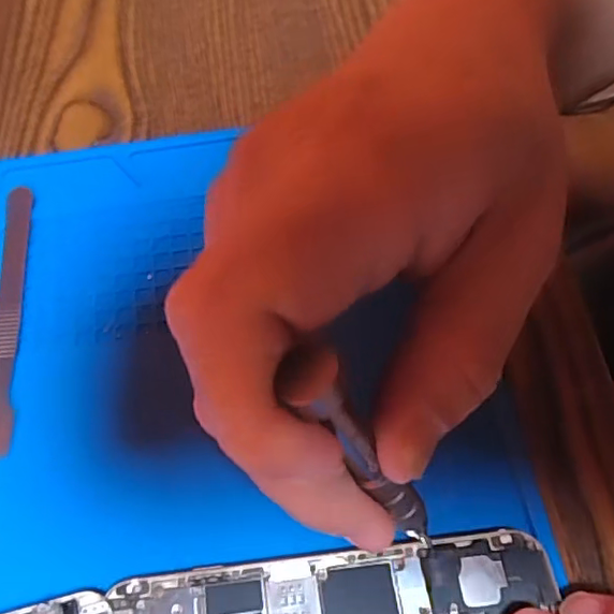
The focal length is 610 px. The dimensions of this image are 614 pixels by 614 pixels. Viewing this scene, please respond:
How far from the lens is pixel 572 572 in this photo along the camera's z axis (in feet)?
0.61

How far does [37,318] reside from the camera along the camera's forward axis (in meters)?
0.23

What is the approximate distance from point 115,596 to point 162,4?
29.5 cm

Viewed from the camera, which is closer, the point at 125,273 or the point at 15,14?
the point at 125,273

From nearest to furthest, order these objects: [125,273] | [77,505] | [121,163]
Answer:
[77,505] < [125,273] < [121,163]

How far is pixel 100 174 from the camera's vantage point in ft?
0.88

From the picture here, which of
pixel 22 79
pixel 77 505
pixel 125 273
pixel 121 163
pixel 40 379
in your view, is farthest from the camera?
pixel 22 79

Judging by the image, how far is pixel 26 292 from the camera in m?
0.24

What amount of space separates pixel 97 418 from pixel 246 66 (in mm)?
189

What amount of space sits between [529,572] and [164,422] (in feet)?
0.41

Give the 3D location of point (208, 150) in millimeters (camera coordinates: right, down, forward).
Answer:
(-45, -69, 276)

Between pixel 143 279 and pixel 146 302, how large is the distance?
1.1 centimetres

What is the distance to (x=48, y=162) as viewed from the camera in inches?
10.75

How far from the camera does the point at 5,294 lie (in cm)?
23.7

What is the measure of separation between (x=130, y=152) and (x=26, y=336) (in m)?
0.10

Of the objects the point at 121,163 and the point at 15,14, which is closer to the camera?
the point at 121,163

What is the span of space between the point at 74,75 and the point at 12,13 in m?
0.06

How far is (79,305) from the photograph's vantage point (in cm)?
23.6

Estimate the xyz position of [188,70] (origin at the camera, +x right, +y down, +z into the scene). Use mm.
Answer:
(-59, -115, 307)

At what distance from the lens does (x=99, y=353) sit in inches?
8.80

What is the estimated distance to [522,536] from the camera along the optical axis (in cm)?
18.6

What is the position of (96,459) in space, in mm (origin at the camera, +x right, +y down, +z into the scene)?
(-73, 53, 200)
